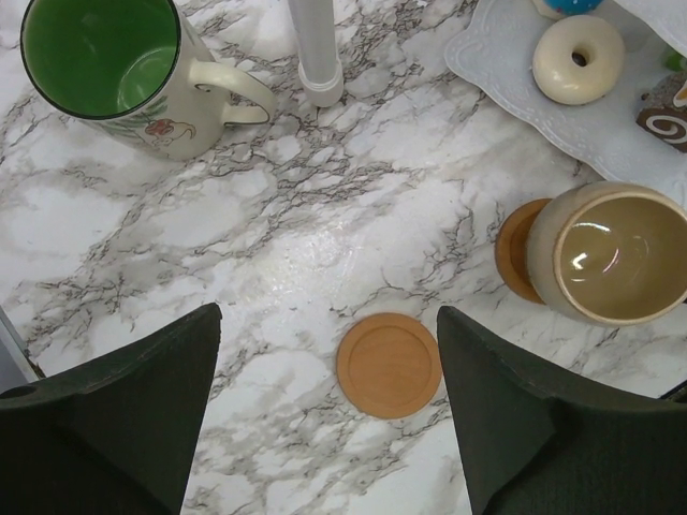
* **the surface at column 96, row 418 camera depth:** 7.5 cm.
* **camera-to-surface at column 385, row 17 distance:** 36.4 cm.
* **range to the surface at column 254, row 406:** 36.6 cm.
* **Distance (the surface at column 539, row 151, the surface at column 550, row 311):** 13.8 cm.
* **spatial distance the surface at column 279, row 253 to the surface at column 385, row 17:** 22.6 cm.
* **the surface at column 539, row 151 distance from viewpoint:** 36.1 cm.
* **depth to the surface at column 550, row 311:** 36.1 cm.
